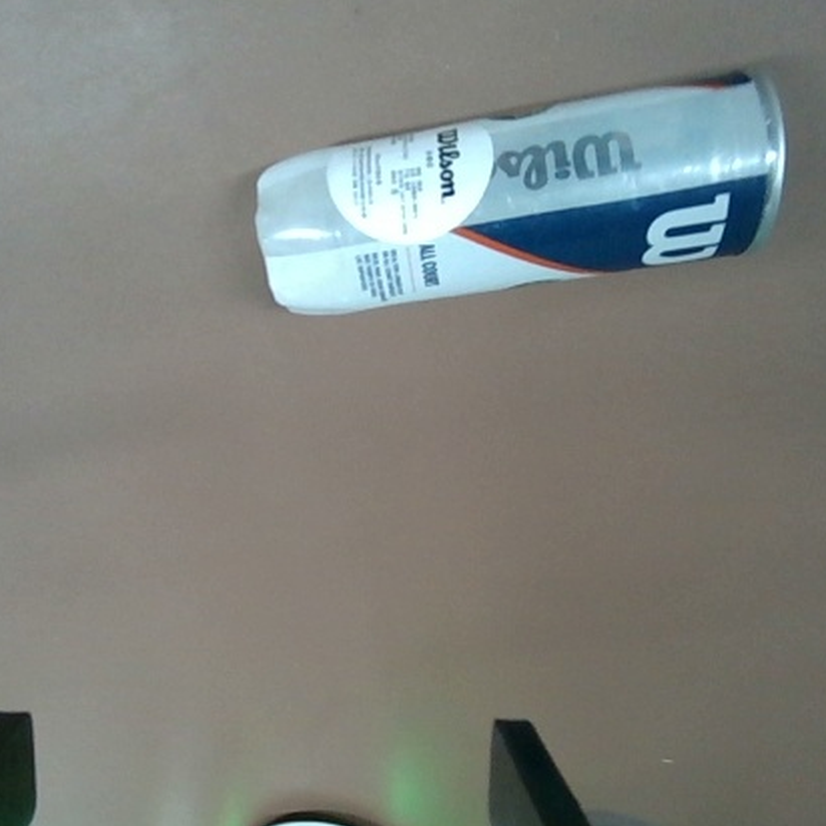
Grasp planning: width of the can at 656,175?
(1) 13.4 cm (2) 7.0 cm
2
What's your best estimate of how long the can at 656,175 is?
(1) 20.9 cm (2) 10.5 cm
1
